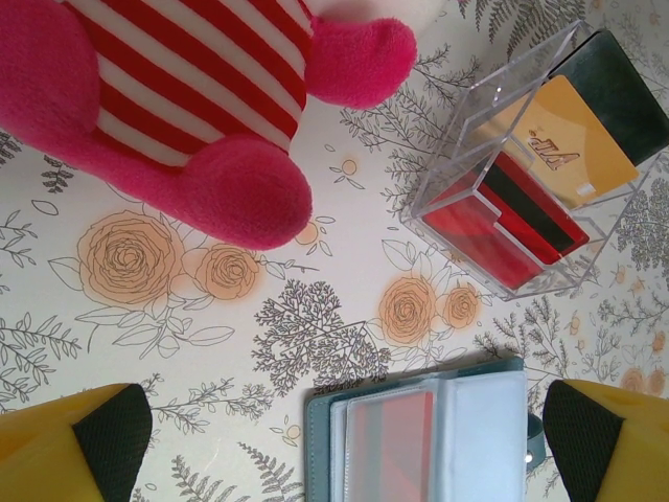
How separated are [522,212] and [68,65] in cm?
20.6

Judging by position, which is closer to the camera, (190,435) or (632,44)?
(190,435)

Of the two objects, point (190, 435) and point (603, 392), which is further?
point (190, 435)

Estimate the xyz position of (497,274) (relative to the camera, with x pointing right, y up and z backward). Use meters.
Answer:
(0.095, -0.014, -0.242)

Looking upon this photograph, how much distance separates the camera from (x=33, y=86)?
0.335 feet

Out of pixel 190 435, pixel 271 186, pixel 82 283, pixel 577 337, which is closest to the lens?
pixel 271 186

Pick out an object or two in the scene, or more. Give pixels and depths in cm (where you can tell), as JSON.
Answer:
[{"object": "clear box", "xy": [441, 186]}, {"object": "tan-orange credit card", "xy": [570, 141], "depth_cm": 21.8}]

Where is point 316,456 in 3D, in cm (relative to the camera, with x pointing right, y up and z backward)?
(-1.1, -10.6, -20.9)

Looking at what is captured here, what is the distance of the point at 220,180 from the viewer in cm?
11.7

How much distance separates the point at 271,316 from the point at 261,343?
0.014 meters

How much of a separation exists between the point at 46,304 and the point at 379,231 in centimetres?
15.7

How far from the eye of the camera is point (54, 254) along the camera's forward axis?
15.8 centimetres

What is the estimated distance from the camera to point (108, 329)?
0.168 meters

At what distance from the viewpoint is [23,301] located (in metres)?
0.154

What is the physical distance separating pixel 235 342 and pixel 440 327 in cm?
12.5

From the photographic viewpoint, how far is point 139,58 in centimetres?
11.7

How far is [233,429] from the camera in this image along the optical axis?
19.4 cm

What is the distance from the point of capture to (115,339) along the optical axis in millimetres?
169
